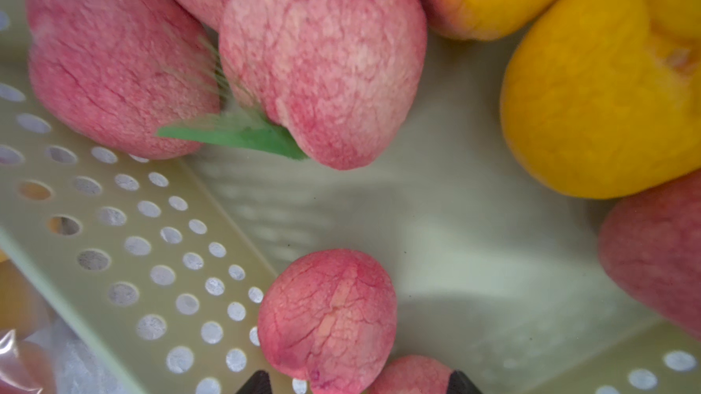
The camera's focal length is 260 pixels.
Tell me the end-effector-frame translation to the fruit basket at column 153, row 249.
1: 0.090 m left / 0.032 m down / 0.037 m forward 2: 0.090 m right / 0.032 m up / 0.037 m forward 3: 0.090 m right / 0.032 m down / 0.037 m forward 4: 0.090 m left / 0.032 m up / 0.037 m forward
Answer:
4
What planar nudge makes the fingers point straight at the peach at column 326, row 322 (metres)?
Answer:
0.014 m left / 0.014 m up
fingertips to the peach at column 326, row 322, forward component along the gripper's axis only (metres)?
Answer:
0.015 m
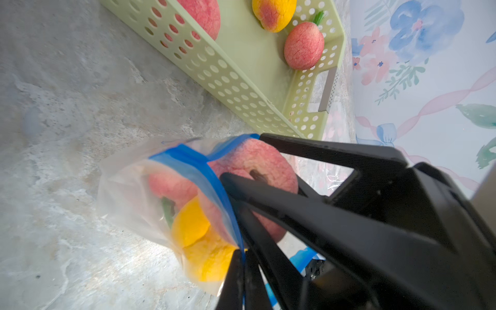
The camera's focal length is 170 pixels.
Tell me the end-effector-frame translation to the pink fruit at column 303, row 45.
1: 0.097 m right / 0.113 m up / 0.266 m forward 2: 0.097 m left / 0.113 m down / 0.266 m forward 3: 0.097 m left / 0.113 m up / 0.266 m forward 4: 0.097 m right / 0.113 m down / 0.266 m forward
Answer:
1
What planar nudge makes the fingers point straight at the pale green perforated basket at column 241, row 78?
1: 0.003 m left / 0.077 m up 2: 0.003 m left / 0.077 m down
Answer:
1
fingertips to the fuzzy round pink peach at column 255, row 162, forward component along the gripper's axis only?
1: 0.055 m 2: 0.026 m 3: 0.115 m
Answer:
2
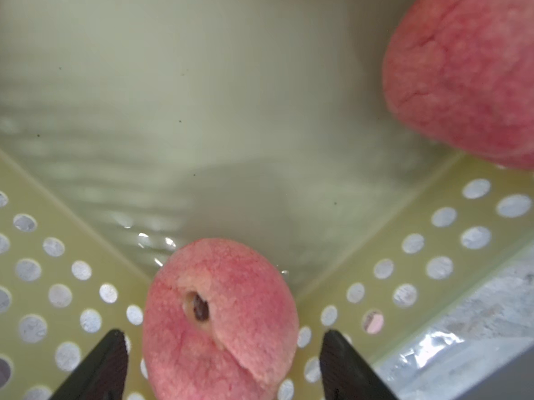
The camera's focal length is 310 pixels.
fingertips to the peach at column 219, row 322, forward component along the gripper's axis only (metres)?
Answer:
0.012 m
